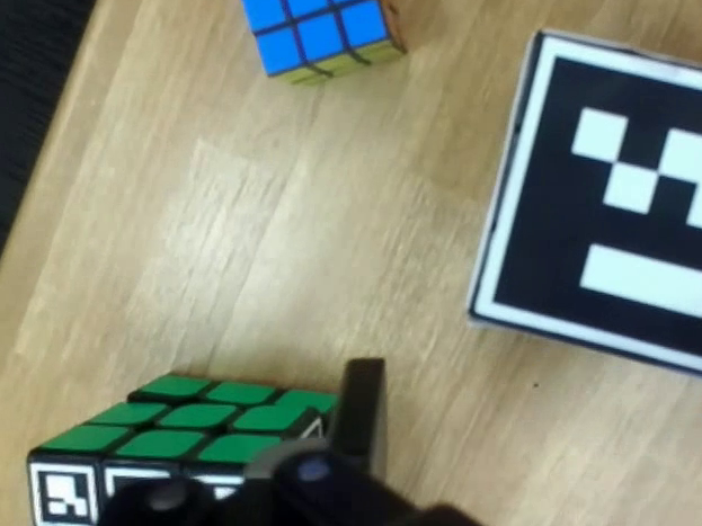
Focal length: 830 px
### Tell me the distance between the camera and pixel <74, 95>.
23.0 cm

### Please give distance of pixel <372, 391> from pixel <290, 203>.
9.1 cm

### Which is the closer of the two, pixel <372, 391> or pixel <308, 77>?
pixel <372, 391>

### How far is it from pixel <74, 95> over to pixel <382, 196>?
8.5 cm

